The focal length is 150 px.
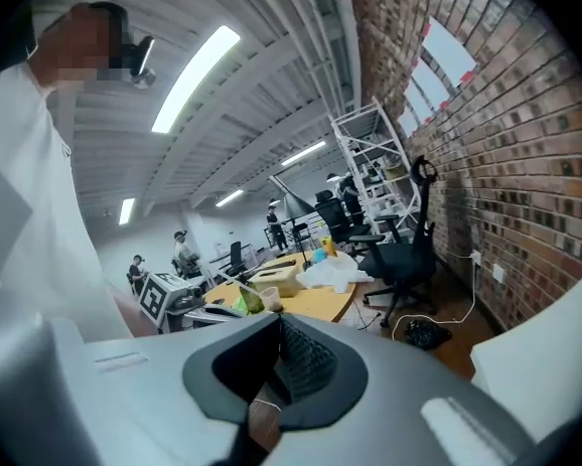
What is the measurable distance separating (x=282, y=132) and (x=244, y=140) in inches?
34.25

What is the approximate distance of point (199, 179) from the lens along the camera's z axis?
12.375 feet

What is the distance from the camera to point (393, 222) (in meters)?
1.30

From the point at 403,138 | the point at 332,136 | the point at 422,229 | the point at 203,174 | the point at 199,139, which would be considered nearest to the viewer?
the point at 422,229

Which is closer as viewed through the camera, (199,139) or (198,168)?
(199,139)

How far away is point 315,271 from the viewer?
63.1cm

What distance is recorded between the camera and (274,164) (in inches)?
180.47

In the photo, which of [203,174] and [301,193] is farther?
[301,193]

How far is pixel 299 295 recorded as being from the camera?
54.9cm

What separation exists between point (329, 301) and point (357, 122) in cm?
220.0

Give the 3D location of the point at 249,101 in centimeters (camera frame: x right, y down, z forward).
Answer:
(-63.1, -212.6, 195.6)

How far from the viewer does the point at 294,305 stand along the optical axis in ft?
1.62

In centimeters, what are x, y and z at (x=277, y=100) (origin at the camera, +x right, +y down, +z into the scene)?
(-20.1, -233.0, 218.4)

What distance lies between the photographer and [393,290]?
1.17m

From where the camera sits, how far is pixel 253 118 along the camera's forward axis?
2429 millimetres

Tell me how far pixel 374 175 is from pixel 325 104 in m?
1.50

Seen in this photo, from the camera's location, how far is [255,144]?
3195mm

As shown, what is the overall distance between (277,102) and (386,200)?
2431 mm

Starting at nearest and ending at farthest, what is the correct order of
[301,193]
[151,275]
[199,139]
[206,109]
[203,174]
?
[151,275], [206,109], [199,139], [203,174], [301,193]

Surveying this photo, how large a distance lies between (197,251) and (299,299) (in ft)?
15.13

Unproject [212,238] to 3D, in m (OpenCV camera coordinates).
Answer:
(-2.572, 0.154, 4.645)

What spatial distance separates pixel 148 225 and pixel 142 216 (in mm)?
331

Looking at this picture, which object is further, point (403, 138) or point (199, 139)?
point (199, 139)
